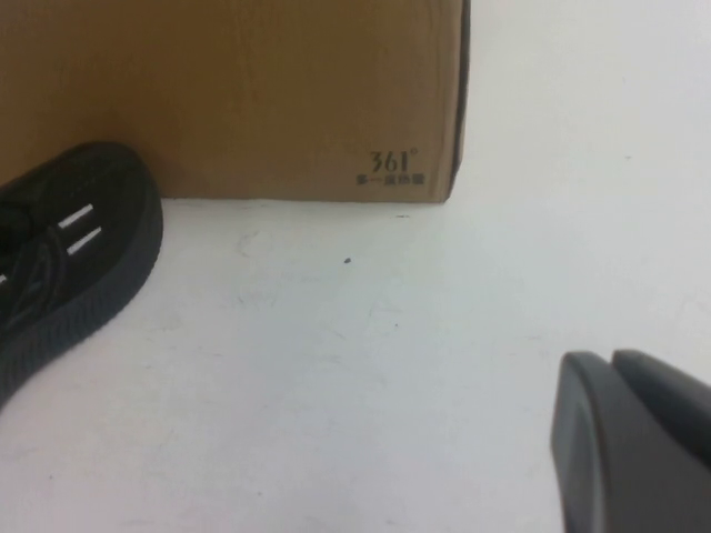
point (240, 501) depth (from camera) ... 260 millimetres
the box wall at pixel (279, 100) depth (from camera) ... 348 millimetres
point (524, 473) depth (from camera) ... 266 millimetres
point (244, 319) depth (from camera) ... 341 millimetres
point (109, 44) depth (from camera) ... 326 millimetres
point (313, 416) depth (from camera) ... 291 millimetres
